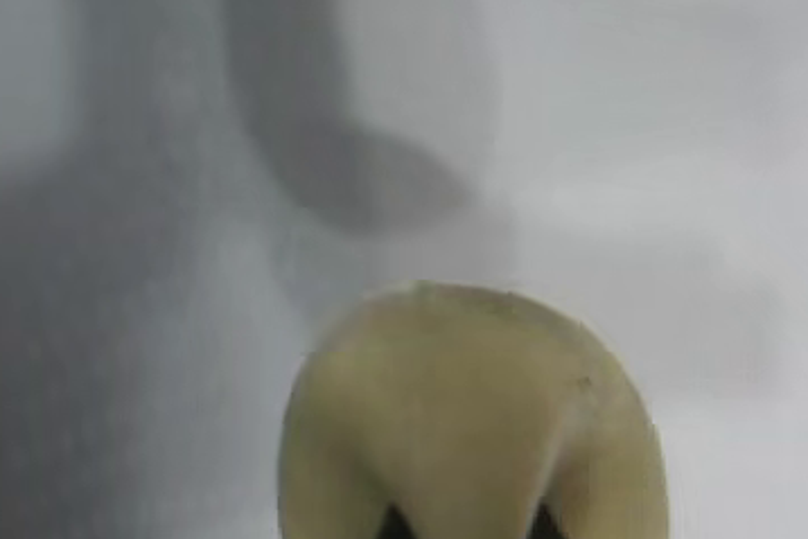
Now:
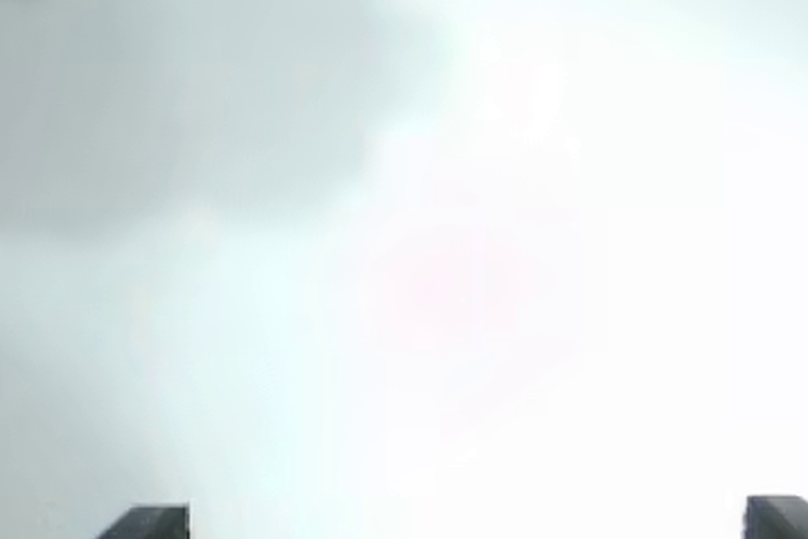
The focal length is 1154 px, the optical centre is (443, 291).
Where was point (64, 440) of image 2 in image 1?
out of view
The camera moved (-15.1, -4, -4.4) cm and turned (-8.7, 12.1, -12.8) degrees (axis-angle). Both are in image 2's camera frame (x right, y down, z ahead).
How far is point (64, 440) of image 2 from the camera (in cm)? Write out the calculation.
In image 1: out of view, so can't triangulate
Depth ≈ 28.7 cm
